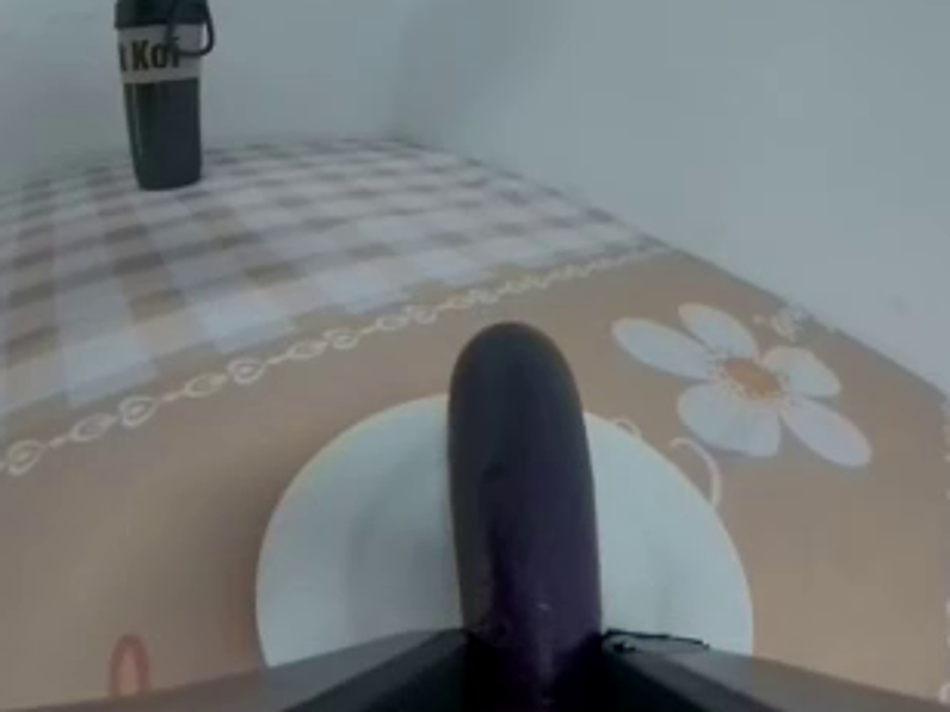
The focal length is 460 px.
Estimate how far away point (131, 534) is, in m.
0.14
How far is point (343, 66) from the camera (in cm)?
63.2
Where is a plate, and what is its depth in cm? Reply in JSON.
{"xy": [356, 562], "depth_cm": 15.1}
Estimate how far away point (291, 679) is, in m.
0.07
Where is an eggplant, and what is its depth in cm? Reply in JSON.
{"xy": [519, 460], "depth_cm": 11.4}
